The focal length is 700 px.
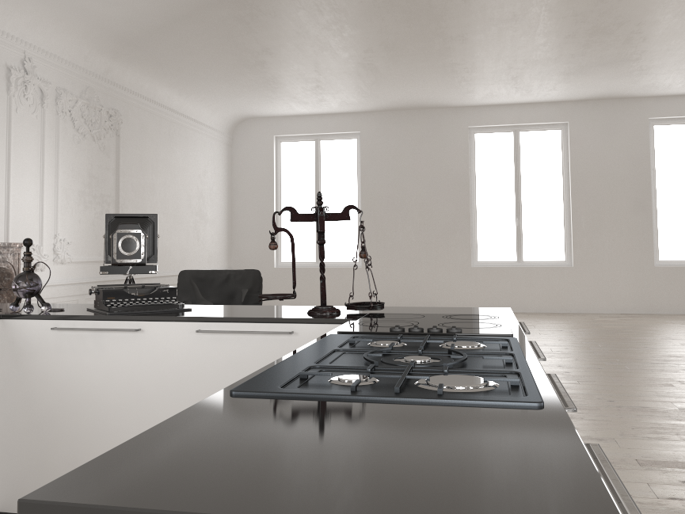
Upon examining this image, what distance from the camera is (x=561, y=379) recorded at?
624 cm

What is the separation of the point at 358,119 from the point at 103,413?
37.0 feet

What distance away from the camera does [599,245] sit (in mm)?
12648

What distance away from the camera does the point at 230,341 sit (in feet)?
8.67

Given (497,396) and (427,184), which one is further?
(427,184)

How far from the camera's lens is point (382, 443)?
0.91 metres

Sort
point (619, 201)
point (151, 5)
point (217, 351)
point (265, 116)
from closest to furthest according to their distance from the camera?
point (217, 351)
point (151, 5)
point (619, 201)
point (265, 116)

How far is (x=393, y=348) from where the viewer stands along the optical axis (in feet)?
5.83

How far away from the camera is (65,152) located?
8262 millimetres

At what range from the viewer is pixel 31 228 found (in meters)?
7.65

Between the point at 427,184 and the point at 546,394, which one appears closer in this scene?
the point at 546,394

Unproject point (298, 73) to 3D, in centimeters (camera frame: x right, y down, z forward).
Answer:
(-66, -277, 1037)

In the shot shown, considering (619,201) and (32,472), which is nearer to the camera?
(32,472)

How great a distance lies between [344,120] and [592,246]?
5.14 metres

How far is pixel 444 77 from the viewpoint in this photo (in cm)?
1076

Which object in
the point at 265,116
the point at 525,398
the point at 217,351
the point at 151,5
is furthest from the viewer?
the point at 265,116

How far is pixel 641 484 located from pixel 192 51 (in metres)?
7.62

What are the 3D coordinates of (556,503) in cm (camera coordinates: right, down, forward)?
(20, 24, 70)

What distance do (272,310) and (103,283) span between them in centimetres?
678

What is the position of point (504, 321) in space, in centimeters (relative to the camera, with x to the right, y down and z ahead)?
(53, 21, 235)

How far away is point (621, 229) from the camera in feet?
41.3

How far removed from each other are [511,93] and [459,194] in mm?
2104

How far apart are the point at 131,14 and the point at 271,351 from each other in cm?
627
